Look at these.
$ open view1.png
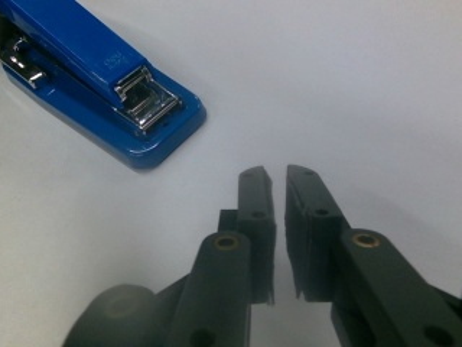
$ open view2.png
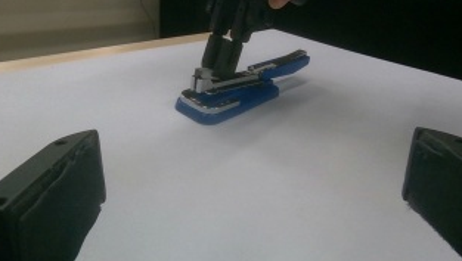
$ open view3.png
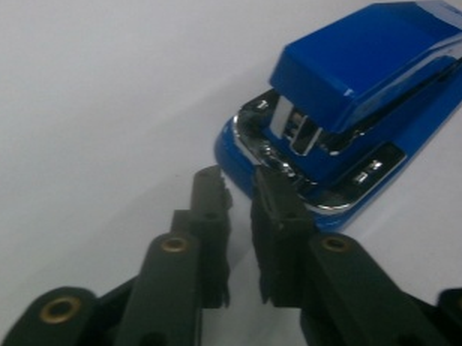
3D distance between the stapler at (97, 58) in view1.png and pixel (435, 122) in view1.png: 6.6 inches
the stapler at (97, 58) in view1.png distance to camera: 5.6 inches
